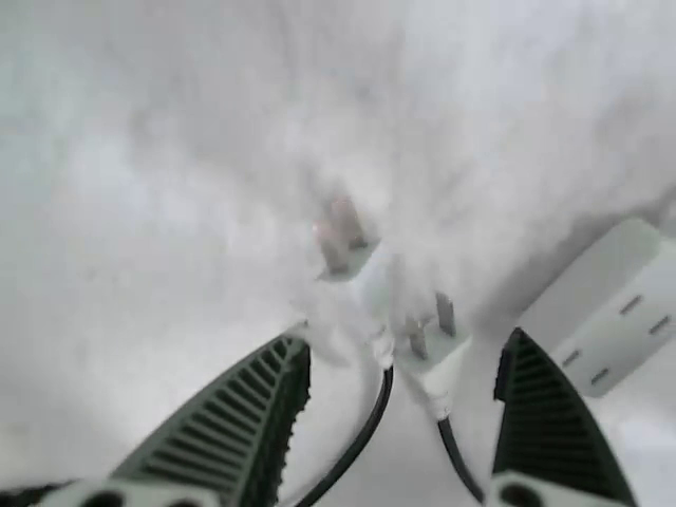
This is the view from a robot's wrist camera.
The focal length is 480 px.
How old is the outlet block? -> Can't tell from the photo.
Depth check: which is nearer the camera, the surface at (643, 412) or the white outlet block near (613, 318)? Answer in a sentence. -> The white outlet block near (613, 318) is nearer.
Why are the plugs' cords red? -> The cords are actually black, not red.
Check if the surface at (476, 484) is closer to camera than the surface at (189, 245). Answer yes or no. -> no
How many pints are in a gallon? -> Eight pints.
I'd like to know which is nearer the camera: the white two-prong plug near (427, 343) or the surface at (665, 86). Answer in a sentence. -> The surface at (665, 86) is the nearer one.
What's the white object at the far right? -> A block with outlet slots.
